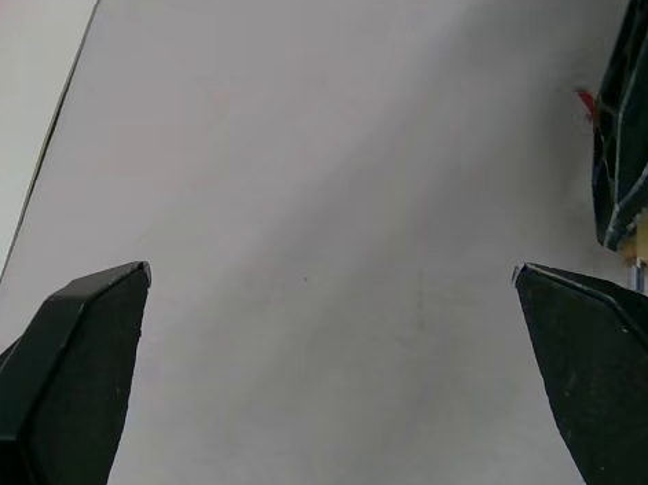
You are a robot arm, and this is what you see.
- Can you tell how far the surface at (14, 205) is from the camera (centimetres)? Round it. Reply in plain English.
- I'd estimate 22 cm.
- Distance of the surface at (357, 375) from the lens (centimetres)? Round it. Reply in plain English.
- About 18 cm.
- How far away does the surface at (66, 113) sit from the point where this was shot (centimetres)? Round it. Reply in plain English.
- Depth: 23 cm.
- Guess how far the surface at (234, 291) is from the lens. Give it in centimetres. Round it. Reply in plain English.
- That's 19 cm.
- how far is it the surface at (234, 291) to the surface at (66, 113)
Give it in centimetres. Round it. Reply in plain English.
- Looks like 12 cm.
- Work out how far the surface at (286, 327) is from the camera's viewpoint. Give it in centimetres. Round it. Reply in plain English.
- Roughly 18 cm from the viewpoint.
